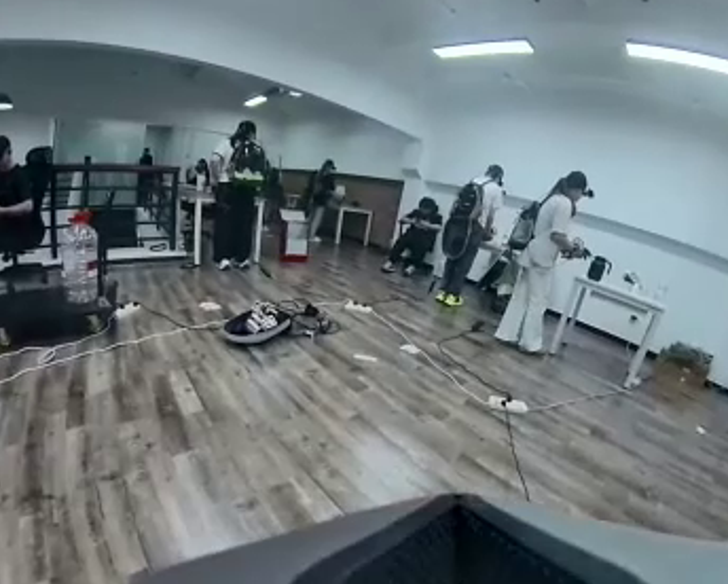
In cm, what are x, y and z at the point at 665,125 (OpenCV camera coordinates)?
(333.7, -216.7, 253.5)

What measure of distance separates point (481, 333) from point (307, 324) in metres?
1.52

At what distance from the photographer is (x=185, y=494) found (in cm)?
90.3

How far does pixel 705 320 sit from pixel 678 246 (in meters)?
0.96

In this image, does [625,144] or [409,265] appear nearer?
[625,144]

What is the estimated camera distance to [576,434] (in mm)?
1333

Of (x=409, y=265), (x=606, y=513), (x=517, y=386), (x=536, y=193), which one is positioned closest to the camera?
(x=606, y=513)

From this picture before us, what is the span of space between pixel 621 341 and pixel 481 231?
7.362 ft

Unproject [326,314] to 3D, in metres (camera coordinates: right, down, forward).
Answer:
(-0.302, 0.177, 2.649)

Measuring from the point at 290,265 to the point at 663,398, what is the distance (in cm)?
423.8

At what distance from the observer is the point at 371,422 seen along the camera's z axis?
1.38 meters

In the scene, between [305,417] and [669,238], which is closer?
[305,417]

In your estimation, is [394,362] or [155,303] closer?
[394,362]

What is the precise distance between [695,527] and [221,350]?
259.8 centimetres

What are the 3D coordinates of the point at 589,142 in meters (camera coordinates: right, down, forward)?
(2.708, -2.030, 3.269)

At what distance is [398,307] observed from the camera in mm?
3076

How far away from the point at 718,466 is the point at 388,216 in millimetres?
6073

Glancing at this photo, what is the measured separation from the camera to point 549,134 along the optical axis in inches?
143.98

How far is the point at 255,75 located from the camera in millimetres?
3578

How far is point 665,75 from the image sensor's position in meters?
2.38

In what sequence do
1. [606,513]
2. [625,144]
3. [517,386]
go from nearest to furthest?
[606,513], [517,386], [625,144]

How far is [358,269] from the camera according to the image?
4.39 m

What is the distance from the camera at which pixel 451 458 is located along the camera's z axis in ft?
3.84
